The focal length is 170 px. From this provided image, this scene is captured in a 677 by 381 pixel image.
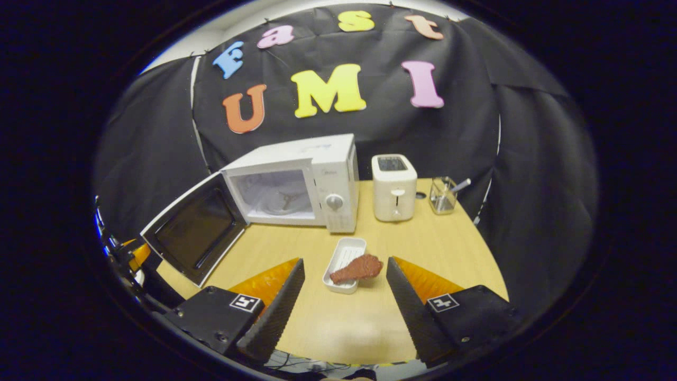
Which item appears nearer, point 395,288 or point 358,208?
point 395,288

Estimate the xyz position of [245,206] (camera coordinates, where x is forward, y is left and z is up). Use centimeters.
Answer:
(53.0, 34.0, -4.7)

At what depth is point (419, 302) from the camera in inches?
2.76

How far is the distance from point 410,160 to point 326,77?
0.65 metres

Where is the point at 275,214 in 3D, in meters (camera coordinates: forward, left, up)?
(0.548, 0.229, -0.075)

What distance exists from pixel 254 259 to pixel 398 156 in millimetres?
622

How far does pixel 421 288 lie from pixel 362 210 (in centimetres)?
52.3

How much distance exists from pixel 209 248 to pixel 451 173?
1.14m

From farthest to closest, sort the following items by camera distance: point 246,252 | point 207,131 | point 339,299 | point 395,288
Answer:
point 207,131 → point 246,252 → point 339,299 → point 395,288

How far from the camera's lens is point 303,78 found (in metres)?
0.65

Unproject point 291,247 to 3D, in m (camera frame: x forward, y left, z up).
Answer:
(0.466, 0.149, -0.179)

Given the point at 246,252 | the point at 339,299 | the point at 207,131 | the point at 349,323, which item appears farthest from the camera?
the point at 207,131

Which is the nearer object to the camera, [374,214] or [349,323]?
[349,323]

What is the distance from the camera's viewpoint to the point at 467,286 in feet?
0.83

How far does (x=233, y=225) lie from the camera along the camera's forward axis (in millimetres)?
483

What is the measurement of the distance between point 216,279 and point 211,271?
37mm

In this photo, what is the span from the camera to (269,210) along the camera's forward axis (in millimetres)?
567

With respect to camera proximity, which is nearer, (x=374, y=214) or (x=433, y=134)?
(x=374, y=214)

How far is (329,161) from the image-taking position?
1.229ft

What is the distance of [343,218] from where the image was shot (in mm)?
459

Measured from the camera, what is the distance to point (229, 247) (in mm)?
458

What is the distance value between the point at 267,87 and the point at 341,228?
0.88 m

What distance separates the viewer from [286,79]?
65.6cm
